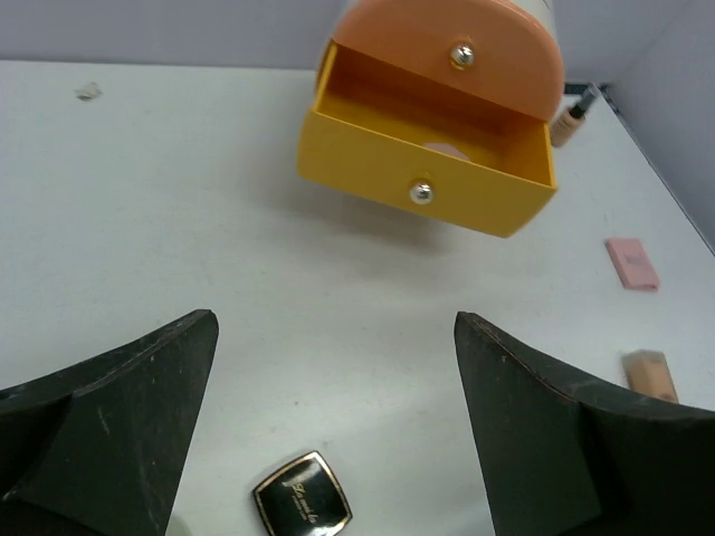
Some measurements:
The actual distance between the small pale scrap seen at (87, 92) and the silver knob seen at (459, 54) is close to 43.1cm.
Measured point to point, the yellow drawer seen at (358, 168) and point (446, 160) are 7.6cm apart.
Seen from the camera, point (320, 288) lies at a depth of 46.7cm.
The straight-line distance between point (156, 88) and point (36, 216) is 21.9cm.
